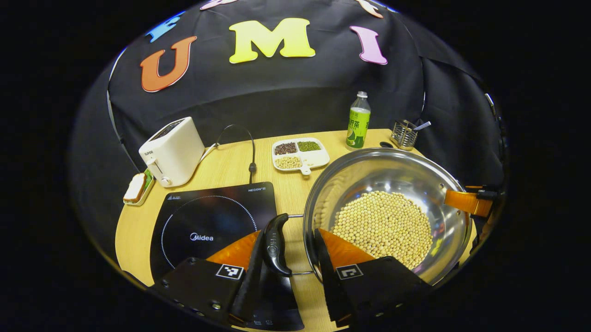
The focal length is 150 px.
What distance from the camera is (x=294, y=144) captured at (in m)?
0.44

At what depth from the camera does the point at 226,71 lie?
0.41 meters

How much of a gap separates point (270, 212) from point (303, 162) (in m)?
0.18

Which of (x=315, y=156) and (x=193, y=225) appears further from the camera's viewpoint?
(x=315, y=156)

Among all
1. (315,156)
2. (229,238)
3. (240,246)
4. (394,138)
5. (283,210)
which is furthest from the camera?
(394,138)

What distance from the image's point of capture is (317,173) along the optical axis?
1.155 ft

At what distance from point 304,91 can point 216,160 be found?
438 mm

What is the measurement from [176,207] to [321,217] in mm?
278

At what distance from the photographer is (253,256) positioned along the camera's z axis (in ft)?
0.28

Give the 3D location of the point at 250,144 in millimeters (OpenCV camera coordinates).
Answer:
(-154, -96, 491)

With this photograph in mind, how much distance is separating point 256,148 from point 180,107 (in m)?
0.42

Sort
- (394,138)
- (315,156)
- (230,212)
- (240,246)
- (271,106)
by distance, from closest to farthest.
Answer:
1. (240,246)
2. (230,212)
3. (315,156)
4. (394,138)
5. (271,106)

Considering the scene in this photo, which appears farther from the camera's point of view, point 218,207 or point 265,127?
point 265,127

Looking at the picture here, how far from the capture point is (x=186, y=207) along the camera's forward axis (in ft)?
0.73

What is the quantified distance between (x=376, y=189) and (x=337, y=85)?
506 mm

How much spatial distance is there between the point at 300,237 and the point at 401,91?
77.7 centimetres

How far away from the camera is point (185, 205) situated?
226mm

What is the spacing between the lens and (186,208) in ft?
0.72

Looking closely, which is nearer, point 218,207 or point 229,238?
point 229,238

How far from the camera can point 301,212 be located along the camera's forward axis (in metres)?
0.26

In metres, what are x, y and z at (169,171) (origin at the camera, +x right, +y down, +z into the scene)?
(-0.324, 0.007, 0.280)

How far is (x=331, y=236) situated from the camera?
0.12 m

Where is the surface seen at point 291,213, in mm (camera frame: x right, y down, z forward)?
(-6, 95, 262)
